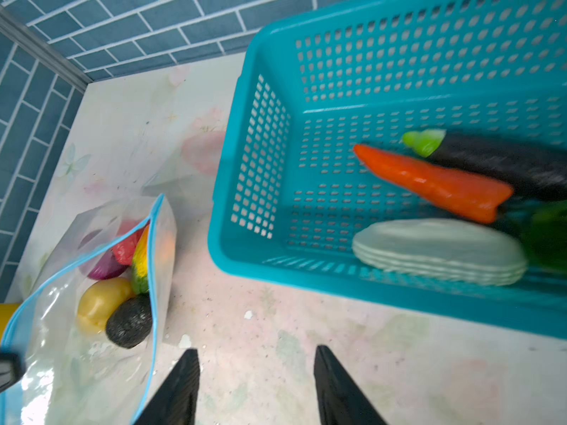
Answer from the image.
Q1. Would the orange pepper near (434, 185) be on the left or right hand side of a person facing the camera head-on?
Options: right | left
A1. left

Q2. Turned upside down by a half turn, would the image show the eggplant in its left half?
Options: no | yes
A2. yes

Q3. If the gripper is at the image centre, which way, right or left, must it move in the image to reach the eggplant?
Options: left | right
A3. right

